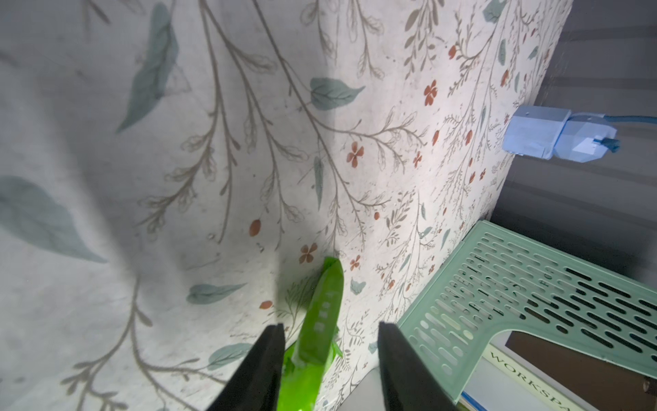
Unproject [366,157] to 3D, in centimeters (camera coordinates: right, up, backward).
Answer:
(2.4, 2.8, -14.3)

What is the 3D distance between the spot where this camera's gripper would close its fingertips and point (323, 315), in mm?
42

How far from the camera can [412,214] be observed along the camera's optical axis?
0.713 feet

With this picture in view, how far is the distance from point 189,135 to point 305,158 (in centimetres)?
5.0

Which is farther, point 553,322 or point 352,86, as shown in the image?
point 553,322

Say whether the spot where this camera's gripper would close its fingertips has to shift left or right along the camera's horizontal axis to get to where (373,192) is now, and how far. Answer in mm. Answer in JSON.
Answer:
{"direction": "right", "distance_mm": 32}

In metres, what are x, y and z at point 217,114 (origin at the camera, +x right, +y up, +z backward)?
(-0.039, 0.030, -0.081)

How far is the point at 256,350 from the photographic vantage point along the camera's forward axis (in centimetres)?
7.6

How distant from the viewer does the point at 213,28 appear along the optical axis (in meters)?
0.072

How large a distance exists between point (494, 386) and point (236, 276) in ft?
1.106

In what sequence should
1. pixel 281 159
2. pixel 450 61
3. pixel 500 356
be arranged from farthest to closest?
pixel 500 356
pixel 450 61
pixel 281 159

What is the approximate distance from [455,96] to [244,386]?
223mm

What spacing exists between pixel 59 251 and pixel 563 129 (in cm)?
43.6

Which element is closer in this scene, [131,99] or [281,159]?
[131,99]

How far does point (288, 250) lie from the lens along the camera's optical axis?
12.7 cm

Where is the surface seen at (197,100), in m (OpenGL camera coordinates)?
(-0.043, 0.032, -0.076)

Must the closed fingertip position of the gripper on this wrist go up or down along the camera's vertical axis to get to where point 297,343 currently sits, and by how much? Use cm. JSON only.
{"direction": "down", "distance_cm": 2.3}

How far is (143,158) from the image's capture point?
0.236ft

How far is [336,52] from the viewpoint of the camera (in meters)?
0.103

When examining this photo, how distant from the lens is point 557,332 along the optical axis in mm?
262

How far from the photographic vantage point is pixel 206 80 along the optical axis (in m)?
0.075

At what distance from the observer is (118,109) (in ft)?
0.211

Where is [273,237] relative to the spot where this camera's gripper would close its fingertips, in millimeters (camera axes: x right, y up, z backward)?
(-28, 35, -22)

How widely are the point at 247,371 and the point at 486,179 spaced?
0.388 metres

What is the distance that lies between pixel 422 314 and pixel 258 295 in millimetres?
263

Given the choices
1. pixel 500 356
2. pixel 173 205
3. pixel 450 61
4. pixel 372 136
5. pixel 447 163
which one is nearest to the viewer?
pixel 173 205

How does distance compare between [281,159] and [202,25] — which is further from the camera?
[281,159]
